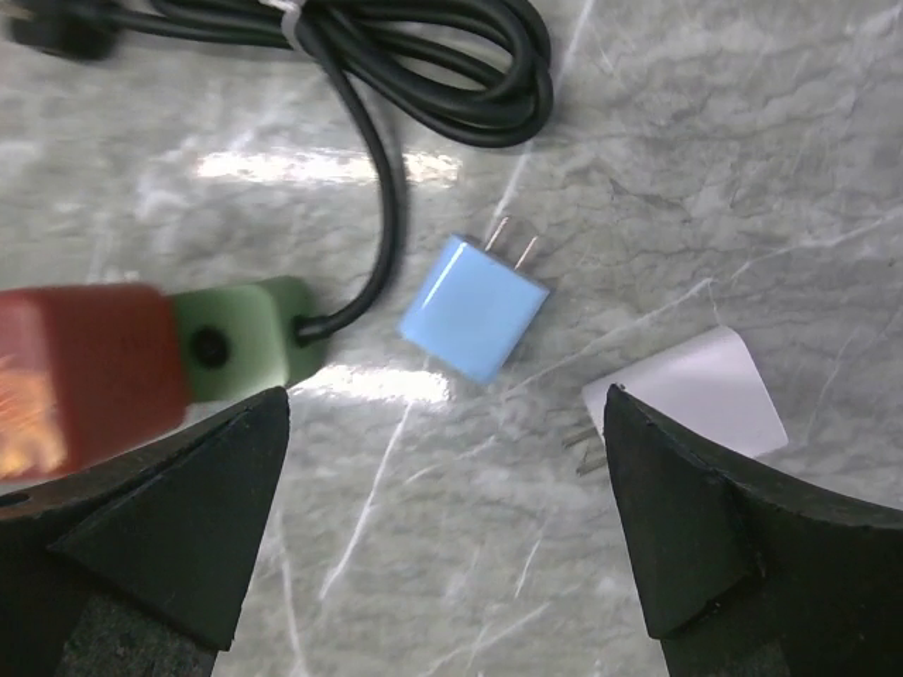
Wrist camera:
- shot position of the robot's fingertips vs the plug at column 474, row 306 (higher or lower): Lower
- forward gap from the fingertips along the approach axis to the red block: 1.5 centimetres
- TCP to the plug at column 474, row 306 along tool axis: 5.5 centimetres
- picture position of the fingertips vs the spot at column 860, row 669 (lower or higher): Higher
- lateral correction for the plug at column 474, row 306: Right by 1.0 centimetres
